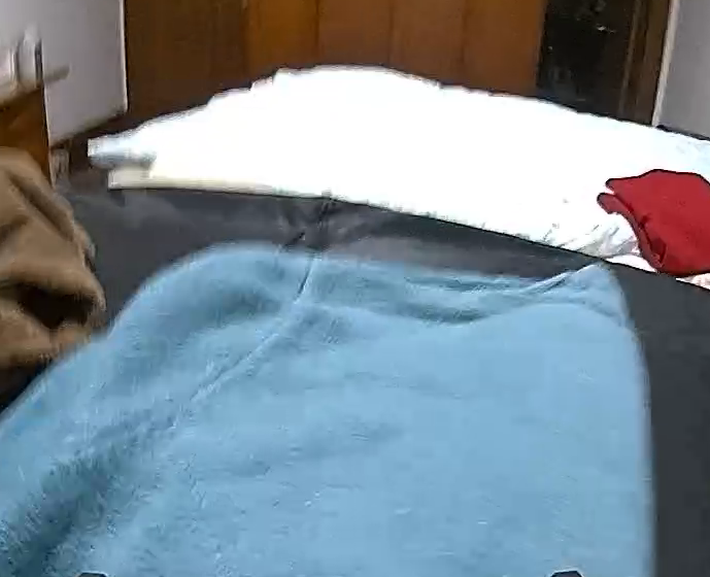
Order the surface at (484,204) and the surface at (427,25) by distance to the camera: which is closest?
=> the surface at (484,204)
Find the real distance, not the image one, between the surface at (484,204) and the surface at (191,448). Roughly is fine.
=> 0.94 meters
Please tell me the depth of the surface at (635,34) as seen from the camera. Roughly is fine.
=> 3.60 meters
Which is nearer to us in this shot, the surface at (554,500) or the surface at (167,19)?
=> the surface at (554,500)
how much farther is the surface at (171,366) compared to the surface at (191,448)
Roughly is fine.
=> 0.04 meters
How far is the surface at (635,34) away from the surface at (171,366)? Roughly is fine.
=> 4.23 meters
How far would I have to move to get from the surface at (554,500) to the surface at (167,19) in a straight line? Roughly is fine.
=> 4.13 meters
